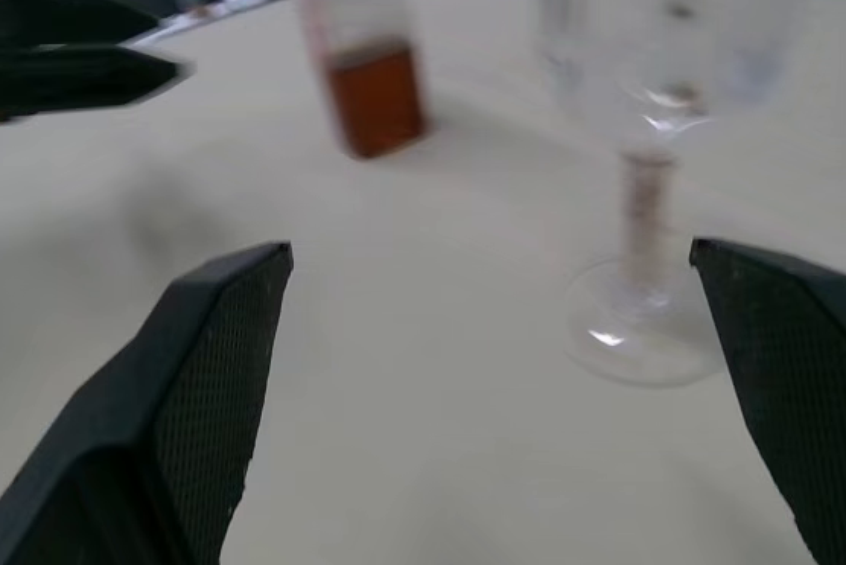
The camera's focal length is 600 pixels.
I'm about to grab the drink at (372,79). How wide is it?
[a] 51 mm [b] 35 mm
-> [a] 51 mm
Find the distance between the drink at (372,79) and the camera.
[a] 198 mm [b] 1126 mm [c] 354 mm [d] 631 mm
-> [c] 354 mm
